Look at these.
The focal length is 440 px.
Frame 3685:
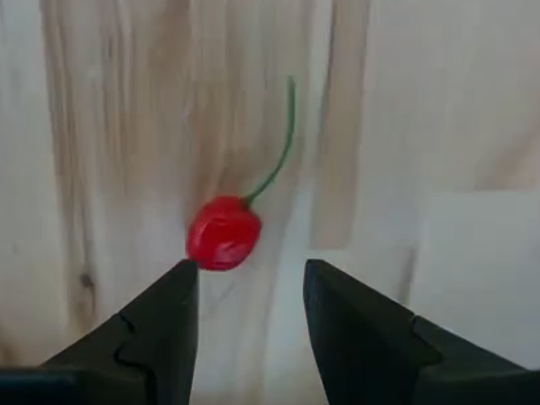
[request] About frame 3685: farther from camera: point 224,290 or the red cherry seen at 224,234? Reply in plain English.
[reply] Of point 224,290 and the red cherry seen at 224,234, the camera is farther from point 224,290.
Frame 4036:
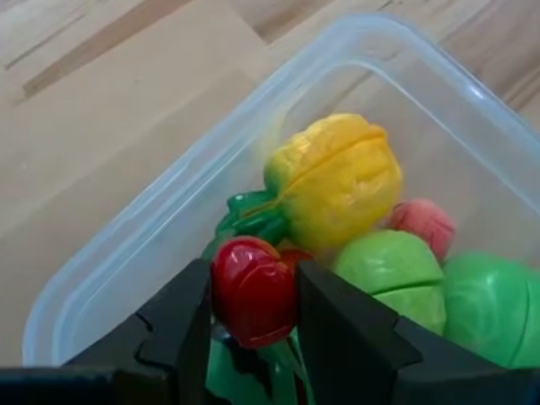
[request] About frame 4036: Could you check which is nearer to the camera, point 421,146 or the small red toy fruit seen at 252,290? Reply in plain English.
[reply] From the camera's viewpoint, the closer of point 421,146 and the small red toy fruit seen at 252,290 is the small red toy fruit seen at 252,290.
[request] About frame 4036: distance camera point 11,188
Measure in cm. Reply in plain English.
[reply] The distance from the camera to point 11,188 is 16.8 cm.
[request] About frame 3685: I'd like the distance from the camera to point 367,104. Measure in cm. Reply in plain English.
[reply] Point 367,104 has a depth from the camera of 15.1 cm.
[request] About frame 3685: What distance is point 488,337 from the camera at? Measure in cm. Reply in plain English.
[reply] The camera sees point 488,337 at a depth of 19.8 cm.
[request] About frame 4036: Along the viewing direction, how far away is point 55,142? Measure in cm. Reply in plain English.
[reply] Point 55,142 lies at roughly 17.9 cm from the camera.
